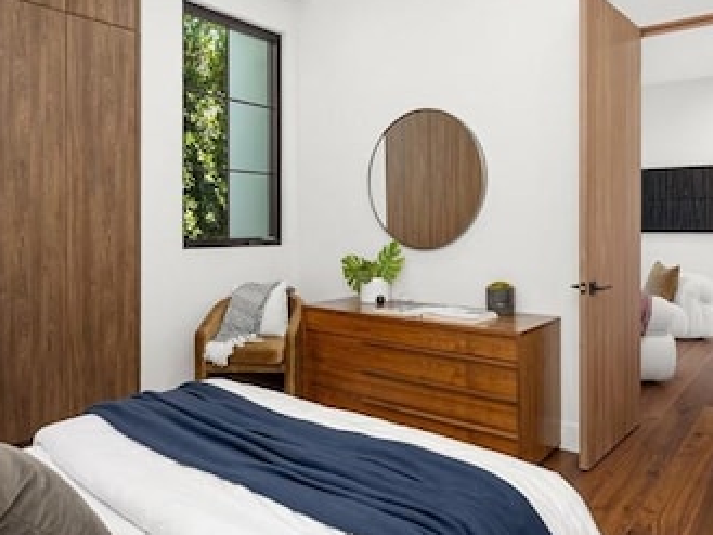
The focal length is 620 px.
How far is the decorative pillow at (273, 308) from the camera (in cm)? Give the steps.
Edges: (279, 281), (273, 336)
Actual span ≈ 33.1 cm
Apparent span = √((279 − 273)² + (336 − 281)²) = 55 px
Distance from the camera = focal length × actual span ÷ apparent span = 620 × 33.1 ÷ 55 = 373.1 cm
